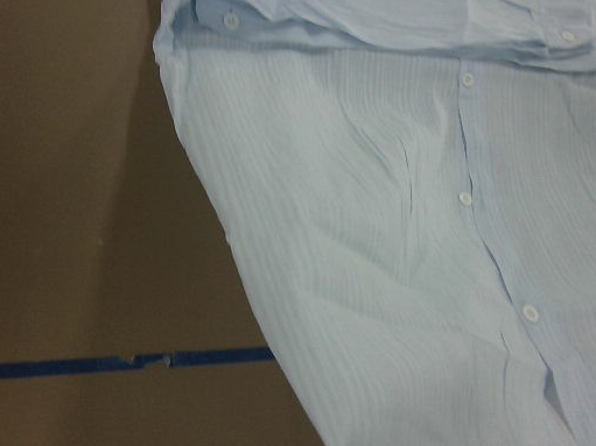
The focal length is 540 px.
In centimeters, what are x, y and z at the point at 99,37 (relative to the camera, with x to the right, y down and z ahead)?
(-14.2, -13.2, 38.4)

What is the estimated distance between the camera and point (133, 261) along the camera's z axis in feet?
1.254

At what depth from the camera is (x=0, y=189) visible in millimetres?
363

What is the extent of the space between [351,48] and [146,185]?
0.179 m

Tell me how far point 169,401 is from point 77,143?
0.622 ft

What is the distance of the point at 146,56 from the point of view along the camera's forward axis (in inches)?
15.30

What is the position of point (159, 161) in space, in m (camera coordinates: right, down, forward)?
(-0.100, -0.045, 0.390)

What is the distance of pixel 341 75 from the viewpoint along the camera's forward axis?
383mm

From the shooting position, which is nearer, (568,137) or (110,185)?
(110,185)

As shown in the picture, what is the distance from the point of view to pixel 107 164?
1.255 ft

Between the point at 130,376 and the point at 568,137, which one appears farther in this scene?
the point at 568,137

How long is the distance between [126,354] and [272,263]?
150 mm

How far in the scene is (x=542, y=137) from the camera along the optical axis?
432 mm

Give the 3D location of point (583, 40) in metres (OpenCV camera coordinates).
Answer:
(0.236, -0.151, 0.440)

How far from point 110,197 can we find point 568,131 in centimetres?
36.2

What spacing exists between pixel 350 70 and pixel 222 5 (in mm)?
100

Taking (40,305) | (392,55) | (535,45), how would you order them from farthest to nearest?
(535,45) > (392,55) > (40,305)

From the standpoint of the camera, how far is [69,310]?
1.210 feet

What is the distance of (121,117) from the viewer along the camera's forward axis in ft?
1.268

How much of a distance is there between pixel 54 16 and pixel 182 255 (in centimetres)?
19.1

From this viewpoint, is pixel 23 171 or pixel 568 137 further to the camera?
pixel 568 137

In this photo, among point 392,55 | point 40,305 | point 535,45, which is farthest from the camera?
point 535,45

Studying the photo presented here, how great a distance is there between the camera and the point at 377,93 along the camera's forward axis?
38.8 centimetres
